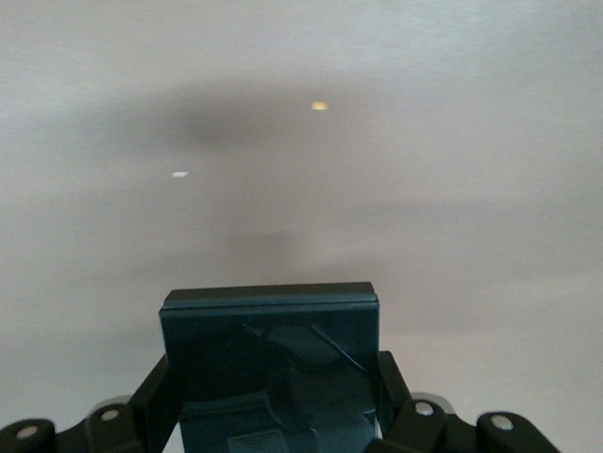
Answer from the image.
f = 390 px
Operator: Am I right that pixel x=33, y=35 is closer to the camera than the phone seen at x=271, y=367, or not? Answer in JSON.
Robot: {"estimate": false}
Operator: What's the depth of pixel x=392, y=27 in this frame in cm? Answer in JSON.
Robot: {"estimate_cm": 18.2}
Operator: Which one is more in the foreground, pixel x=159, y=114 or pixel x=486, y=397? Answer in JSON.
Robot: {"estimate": "pixel x=159, y=114"}
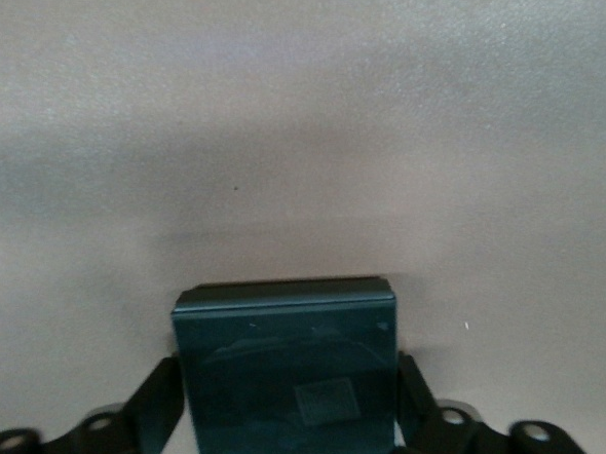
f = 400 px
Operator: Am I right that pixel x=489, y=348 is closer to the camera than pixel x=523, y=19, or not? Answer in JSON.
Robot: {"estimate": false}
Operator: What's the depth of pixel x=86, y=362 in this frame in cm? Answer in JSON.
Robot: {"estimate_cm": 15.6}
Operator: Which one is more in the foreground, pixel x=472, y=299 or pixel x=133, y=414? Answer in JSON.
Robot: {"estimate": "pixel x=133, y=414"}
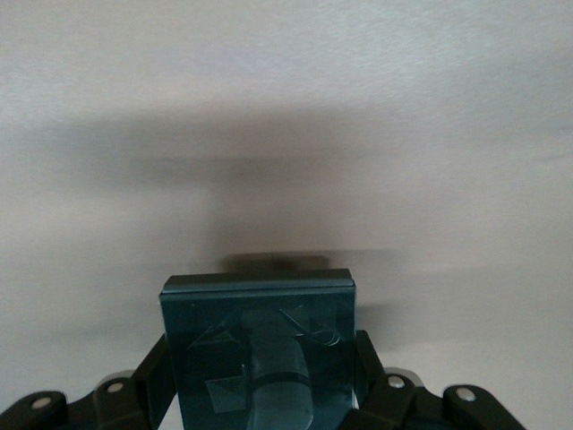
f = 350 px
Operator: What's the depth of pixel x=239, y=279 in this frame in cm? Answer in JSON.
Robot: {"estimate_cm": 12.7}
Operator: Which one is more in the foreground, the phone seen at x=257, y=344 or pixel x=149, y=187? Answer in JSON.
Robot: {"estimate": "phone seen at x=257, y=344"}
